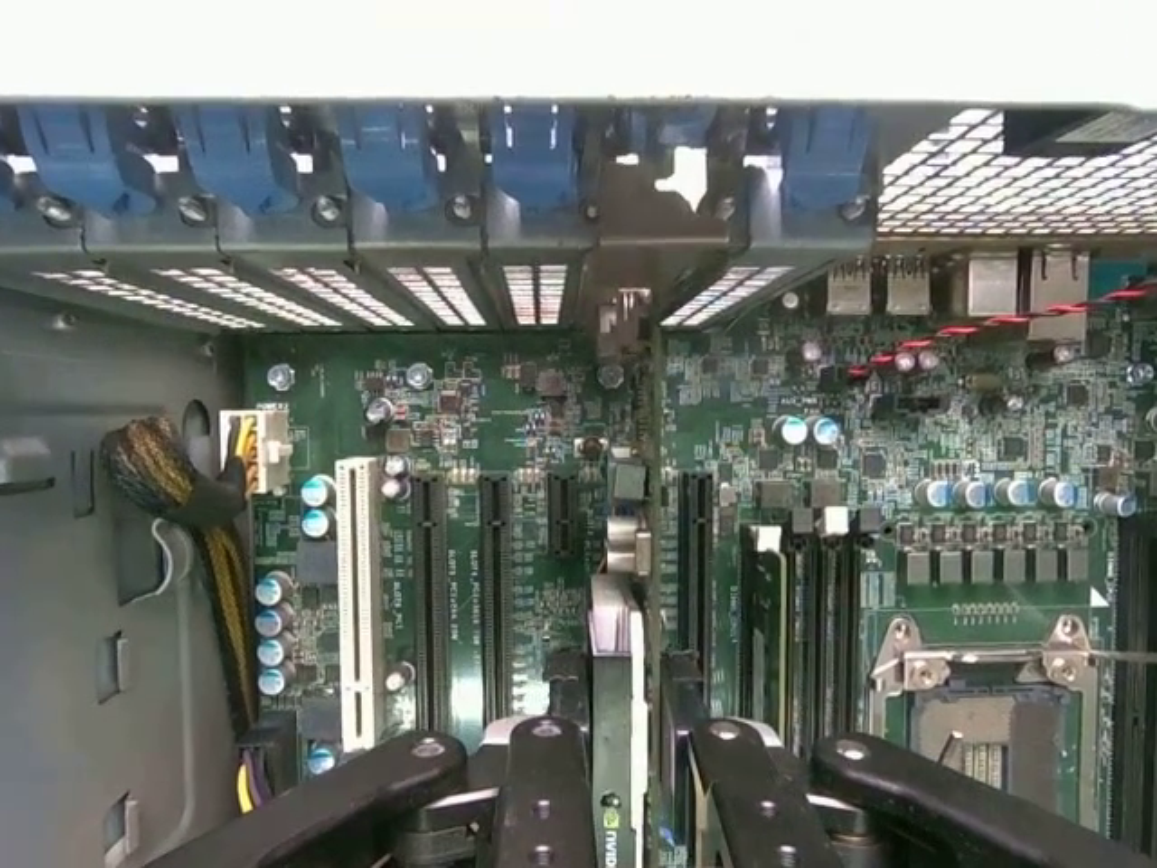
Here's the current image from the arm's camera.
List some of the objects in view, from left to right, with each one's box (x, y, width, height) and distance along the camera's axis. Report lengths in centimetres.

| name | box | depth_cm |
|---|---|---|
| blue plastic latch | [18, 105, 137, 110] | 9.3 |
| blue plastic latch | [175, 105, 125, 110] | 9.4 |
| silver cylindrical capacitor | [255, 602, 40, 36] | 20.9 |
| silver cylindrical capacitor | [255, 570, 38, 36] | 20.9 |
| silver cylindrical capacitor | [257, 633, 39, 34] | 20.9 |
| silver cylindrical capacitor | [259, 662, 36, 34] | 21.0 |
| silver cylindrical capacitor | [300, 474, 36, 34] | 20.9 |
| white expansion slot | [334, 458, 51, 294] | 20.5 |
| blue plastic latch | [336, 105, 101, 107] | 9.4 |
| black expansion slot | [412, 476, 38, 255] | 21.0 |
| black expansion slot | [479, 474, 34, 249] | 21.5 |
| blue plastic latch | [490, 105, 88, 105] | 9.6 |
| black expansion slot | [678, 472, 36, 201] | 21.3 |
| silver cylindrical capacitor | [772, 416, 36, 31] | 21.3 |
| blue plastic latch | [776, 107, 95, 105] | 9.7 |
| silver cylindrical capacitor | [913, 479, 40, 31] | 21.6 |
| silver cylindrical capacitor | [953, 479, 34, 31] | 21.6 |
| silver cylindrical capacitor | [992, 479, 44, 29] | 21.7 |
| silver cylindrical capacitor | [1038, 477, 39, 33] | 21.8 |
| silver cylindrical capacitor | [1094, 492, 43, 27] | 22.3 |

